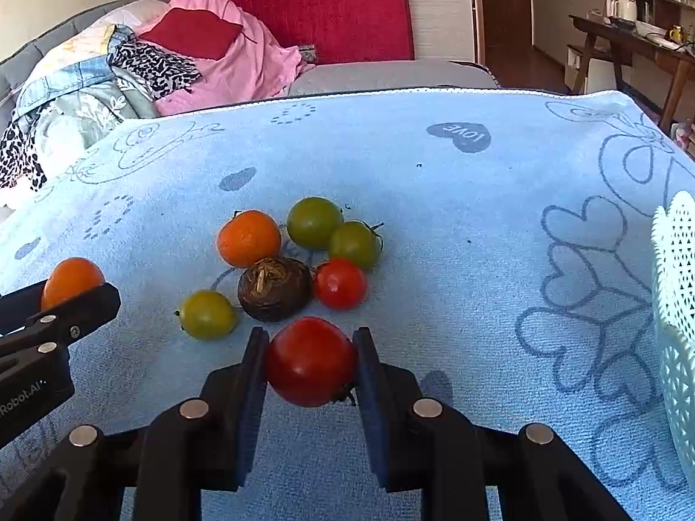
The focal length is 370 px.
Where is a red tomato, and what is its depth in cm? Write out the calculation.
Pixel: (310, 361)
Edges: (306, 407), (316, 317)
Span in pixels = √((316 − 306)² + (407 − 317)²) = 91 px
Real span ≈ 2.8 cm
Distance = focal length × real span / span in pixels = 370 × 2.8 / 91 = 11.4 cm
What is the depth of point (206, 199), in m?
0.31
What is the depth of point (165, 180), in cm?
34.9
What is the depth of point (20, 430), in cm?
7.7
